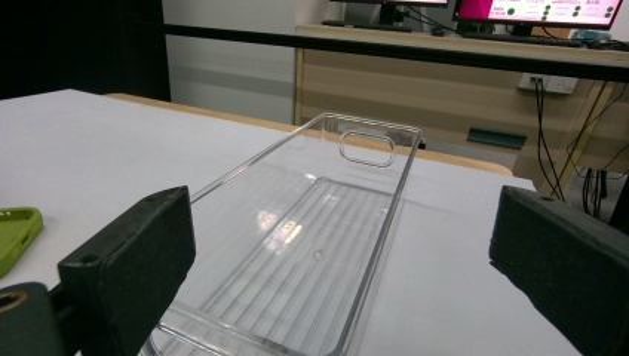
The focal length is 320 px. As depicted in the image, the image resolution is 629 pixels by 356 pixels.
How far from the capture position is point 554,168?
4.186 feet

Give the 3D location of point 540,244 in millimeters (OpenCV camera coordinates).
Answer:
(53, 15, 74)

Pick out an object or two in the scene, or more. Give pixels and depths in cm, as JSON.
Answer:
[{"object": "empty tray", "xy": [319, 251], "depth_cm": 24.2}]

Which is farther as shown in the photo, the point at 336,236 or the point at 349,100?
the point at 349,100

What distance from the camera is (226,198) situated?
0.635ft

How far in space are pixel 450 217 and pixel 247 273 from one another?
19.2 centimetres

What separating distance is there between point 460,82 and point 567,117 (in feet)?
1.32

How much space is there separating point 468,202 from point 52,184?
40.7 centimetres

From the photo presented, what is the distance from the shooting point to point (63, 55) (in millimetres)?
1285

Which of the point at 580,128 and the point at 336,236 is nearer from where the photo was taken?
the point at 336,236

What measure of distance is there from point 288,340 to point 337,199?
6.23 inches

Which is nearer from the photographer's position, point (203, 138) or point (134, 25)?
point (203, 138)

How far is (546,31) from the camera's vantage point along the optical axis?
1.42 metres

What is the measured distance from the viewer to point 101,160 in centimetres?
35.8

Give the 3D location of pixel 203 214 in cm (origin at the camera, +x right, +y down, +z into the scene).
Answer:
(-6.0, 2.0, 17.6)

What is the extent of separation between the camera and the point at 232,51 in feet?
5.13

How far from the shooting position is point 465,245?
26.1 cm

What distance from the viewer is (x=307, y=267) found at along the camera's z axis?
0.740 ft
